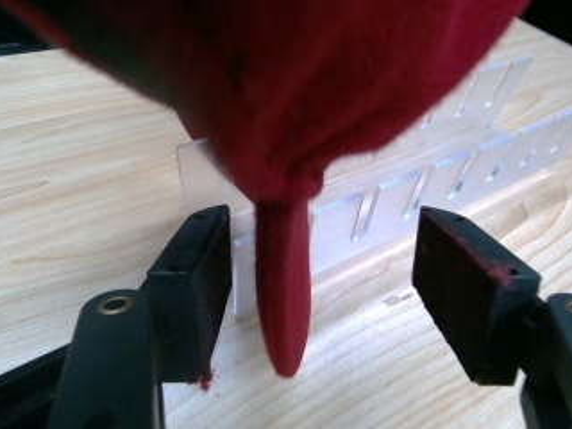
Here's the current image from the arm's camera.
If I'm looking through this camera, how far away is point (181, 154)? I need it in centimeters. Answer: Roughly 19.0 cm.
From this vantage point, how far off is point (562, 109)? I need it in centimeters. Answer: Depth: 39.3 cm.
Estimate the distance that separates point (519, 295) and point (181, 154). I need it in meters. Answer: Best guess: 0.159 m.
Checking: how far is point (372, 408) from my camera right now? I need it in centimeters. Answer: The camera is 18.1 cm from point (372, 408).
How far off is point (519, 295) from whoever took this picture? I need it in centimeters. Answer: That's 7.0 cm.
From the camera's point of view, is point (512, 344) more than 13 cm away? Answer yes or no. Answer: no
